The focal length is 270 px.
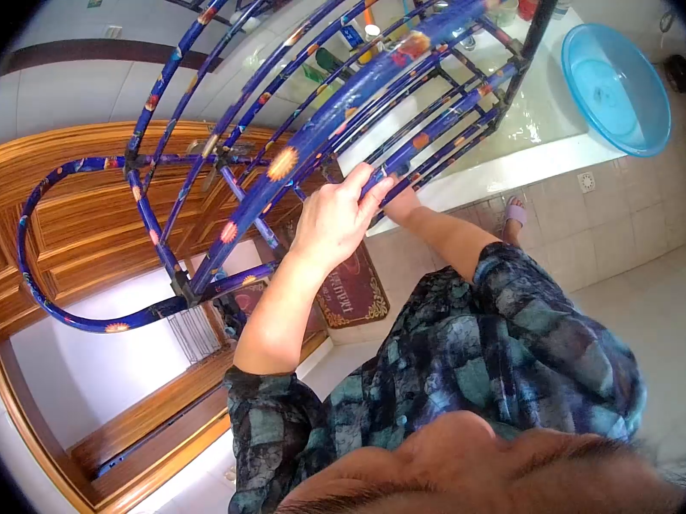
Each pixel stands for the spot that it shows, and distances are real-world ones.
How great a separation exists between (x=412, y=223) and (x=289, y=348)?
12.76 inches

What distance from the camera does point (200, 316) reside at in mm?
2338

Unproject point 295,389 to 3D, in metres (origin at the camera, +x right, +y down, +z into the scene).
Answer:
(-0.063, 0.170, 0.306)

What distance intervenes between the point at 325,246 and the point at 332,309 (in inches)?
58.20

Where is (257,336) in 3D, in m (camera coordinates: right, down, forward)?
(-0.104, 0.095, 0.297)

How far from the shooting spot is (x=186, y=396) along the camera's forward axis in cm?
164.4

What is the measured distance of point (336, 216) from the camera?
26.5 centimetres

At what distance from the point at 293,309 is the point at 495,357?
21.0cm

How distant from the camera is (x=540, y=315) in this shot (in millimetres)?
181

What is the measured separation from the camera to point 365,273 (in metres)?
1.57

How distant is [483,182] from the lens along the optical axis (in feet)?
1.71

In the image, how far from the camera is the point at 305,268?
10.91 inches

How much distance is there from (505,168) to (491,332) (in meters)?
0.46

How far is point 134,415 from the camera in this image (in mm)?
1416

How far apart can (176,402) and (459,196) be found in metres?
2.31

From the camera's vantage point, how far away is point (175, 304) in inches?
7.63

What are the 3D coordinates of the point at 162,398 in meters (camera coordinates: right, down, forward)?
(-1.549, 1.175, 1.603)
